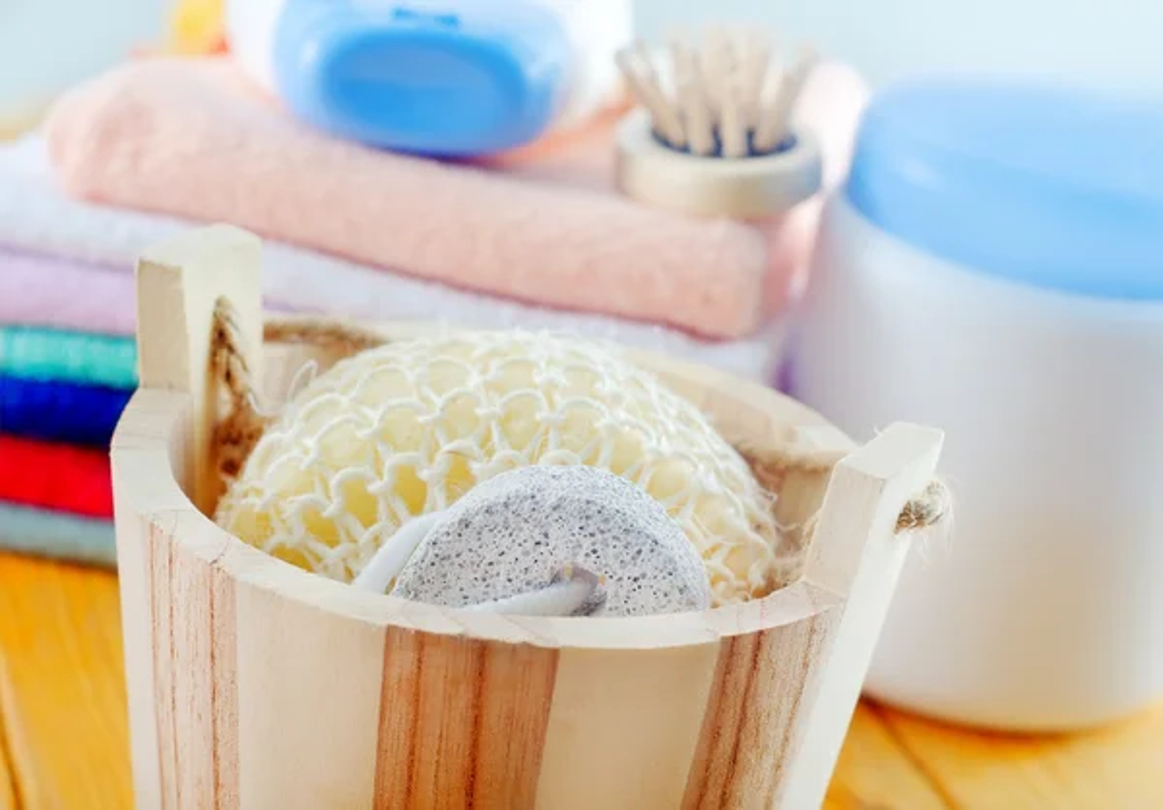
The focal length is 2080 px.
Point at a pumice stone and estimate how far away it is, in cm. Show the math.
Location: (555, 543)
Edge pixels: (419, 543), (698, 555)
Apparent size = √((698 - 419)² + (555 - 543)²) = 279 px
Actual size ≈ 6.5 cm
Depth = focal length · actual size / apparent size = 2080 · 6.5 / 279 = 48.5 cm
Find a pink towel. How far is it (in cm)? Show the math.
Location: (408, 204)
Edge pixels: (53, 117), (780, 291)
Apparent size = √((780 - 53)² + (291 - 117)²) = 748 px
Actual size ≈ 25.6 cm
Depth = focal length · actual size / apparent size = 2080 · 25.6 / 748 = 71.2 cm
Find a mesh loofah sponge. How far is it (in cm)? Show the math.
Location: (477, 436)
Edge pixels: (256, 448), (745, 464)
Apparent size = √((745 - 256)² + (464 - 448)²) = 489 px
Actual size ≈ 12.5 cm
Depth = focal length · actual size / apparent size = 2080 · 12.5 / 489 = 53.2 cm
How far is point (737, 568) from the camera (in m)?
0.537
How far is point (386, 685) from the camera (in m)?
0.468
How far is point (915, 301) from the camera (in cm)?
65.0
